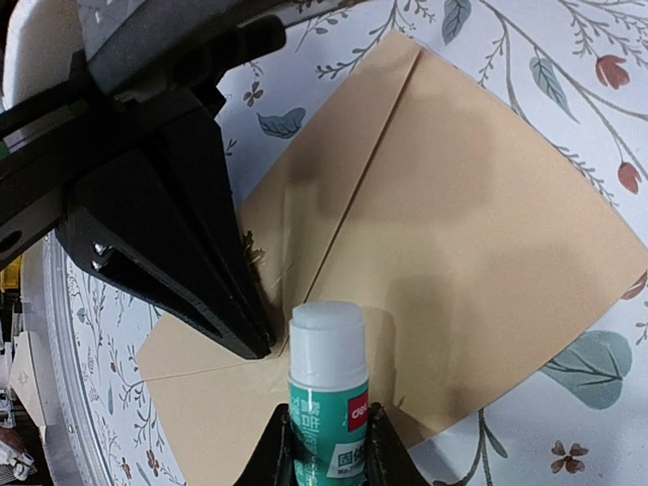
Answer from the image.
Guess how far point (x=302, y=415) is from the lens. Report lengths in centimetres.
7.2
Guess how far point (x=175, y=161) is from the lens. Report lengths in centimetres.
8.6
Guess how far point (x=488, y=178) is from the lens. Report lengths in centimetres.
8.5
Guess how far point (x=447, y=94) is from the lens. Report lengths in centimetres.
9.4
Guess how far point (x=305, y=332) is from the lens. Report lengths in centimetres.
7.2
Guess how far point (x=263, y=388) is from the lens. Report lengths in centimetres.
12.1
